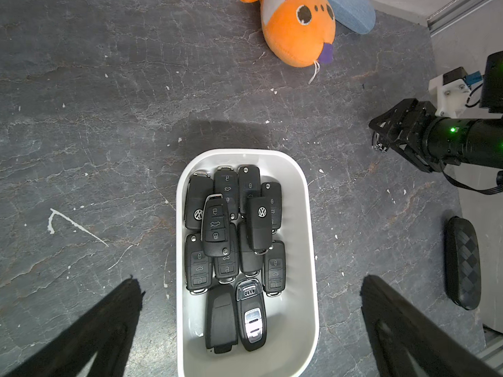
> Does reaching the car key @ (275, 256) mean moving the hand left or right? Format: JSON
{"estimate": "right"}
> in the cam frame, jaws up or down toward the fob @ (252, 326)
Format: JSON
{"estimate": "down"}
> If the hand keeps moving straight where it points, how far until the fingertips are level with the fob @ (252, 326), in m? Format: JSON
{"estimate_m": 0.112}
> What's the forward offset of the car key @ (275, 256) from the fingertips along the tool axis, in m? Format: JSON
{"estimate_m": 0.167}
